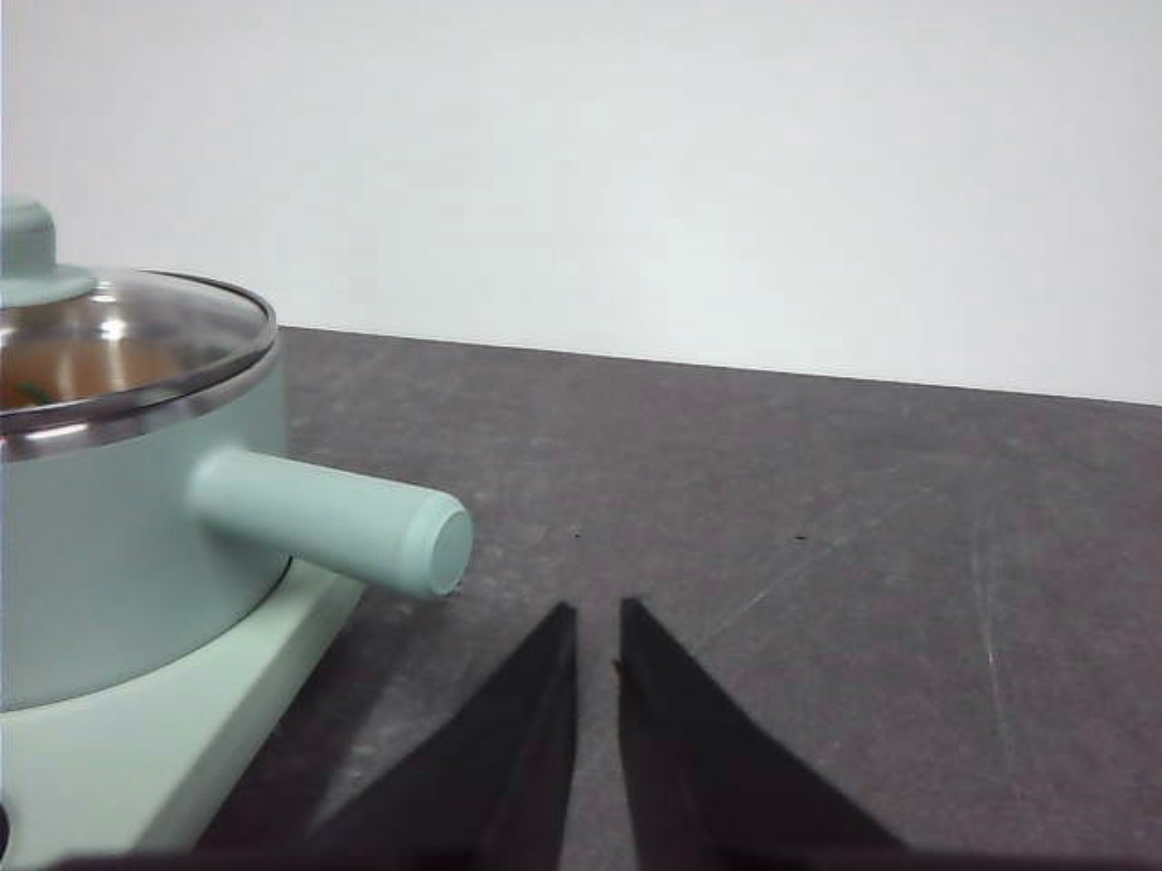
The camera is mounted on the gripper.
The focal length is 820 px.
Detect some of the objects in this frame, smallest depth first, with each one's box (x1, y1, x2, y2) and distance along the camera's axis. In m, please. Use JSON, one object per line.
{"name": "mint green stove", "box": [0, 561, 363, 871], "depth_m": 0.225}
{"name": "mint green cooking pot", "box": [0, 198, 472, 711], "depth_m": 0.240}

